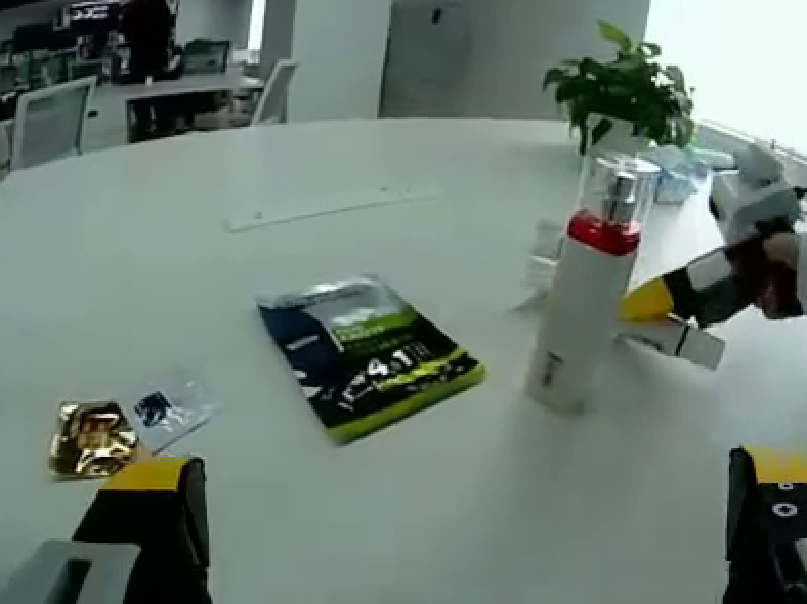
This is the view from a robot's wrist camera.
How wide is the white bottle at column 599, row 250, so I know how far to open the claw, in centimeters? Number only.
4.1
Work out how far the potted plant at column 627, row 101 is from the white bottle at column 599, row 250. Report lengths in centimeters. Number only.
83.6
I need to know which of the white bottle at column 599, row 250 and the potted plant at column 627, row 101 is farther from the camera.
potted plant
